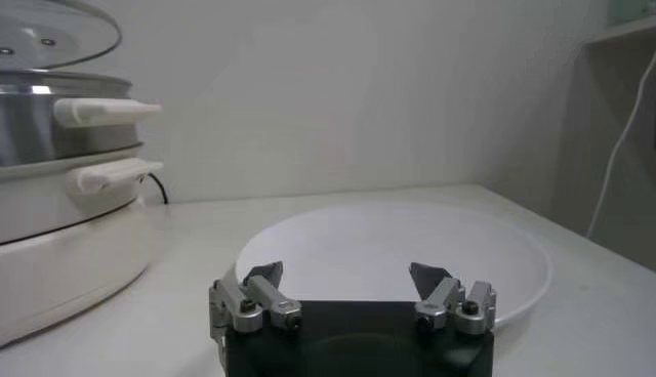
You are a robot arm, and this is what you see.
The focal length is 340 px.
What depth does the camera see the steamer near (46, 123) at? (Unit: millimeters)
271 mm
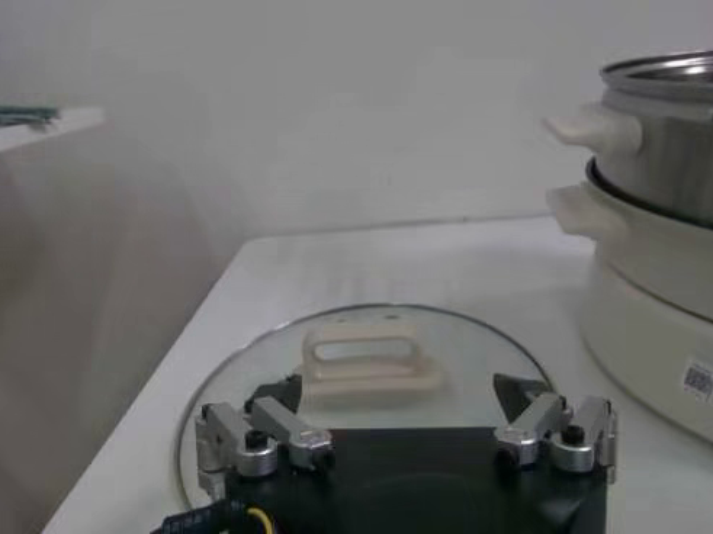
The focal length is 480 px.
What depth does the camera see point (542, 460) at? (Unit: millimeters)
150 mm
